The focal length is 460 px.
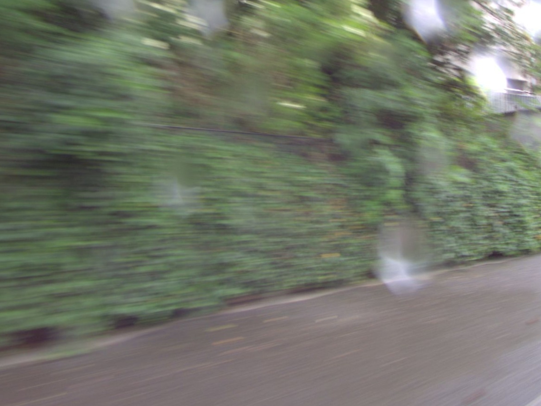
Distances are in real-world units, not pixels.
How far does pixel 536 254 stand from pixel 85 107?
7719 millimetres

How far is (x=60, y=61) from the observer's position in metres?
3.52

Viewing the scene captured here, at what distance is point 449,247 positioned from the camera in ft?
21.8

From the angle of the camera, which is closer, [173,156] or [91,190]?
[91,190]

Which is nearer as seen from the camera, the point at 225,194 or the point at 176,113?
the point at 225,194

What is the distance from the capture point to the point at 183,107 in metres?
6.03

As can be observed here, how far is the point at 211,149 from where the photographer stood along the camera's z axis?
15.3 ft

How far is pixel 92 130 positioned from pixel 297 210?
2.49 meters

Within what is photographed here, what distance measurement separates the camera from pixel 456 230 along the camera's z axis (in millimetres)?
6828

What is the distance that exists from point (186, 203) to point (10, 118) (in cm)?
156

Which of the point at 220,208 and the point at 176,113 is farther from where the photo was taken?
the point at 176,113

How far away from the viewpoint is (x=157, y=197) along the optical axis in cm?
418

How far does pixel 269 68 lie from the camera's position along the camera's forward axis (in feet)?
15.3

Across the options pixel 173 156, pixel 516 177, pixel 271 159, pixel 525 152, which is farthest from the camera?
pixel 525 152

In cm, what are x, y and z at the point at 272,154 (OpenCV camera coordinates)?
(4, -53, 525)

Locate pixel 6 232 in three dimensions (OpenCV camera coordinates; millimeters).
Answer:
(-1834, 191, 3391)

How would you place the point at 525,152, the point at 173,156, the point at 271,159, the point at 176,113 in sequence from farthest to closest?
the point at 525,152 > the point at 176,113 > the point at 271,159 > the point at 173,156

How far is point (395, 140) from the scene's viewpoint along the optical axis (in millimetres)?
6397

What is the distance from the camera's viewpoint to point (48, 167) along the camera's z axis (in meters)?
3.76

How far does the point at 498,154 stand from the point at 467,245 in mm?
2628

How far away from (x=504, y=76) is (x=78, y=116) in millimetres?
16739

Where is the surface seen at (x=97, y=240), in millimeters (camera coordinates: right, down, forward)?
(-1375, 286, 3851)

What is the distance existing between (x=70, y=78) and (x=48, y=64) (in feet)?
1.04
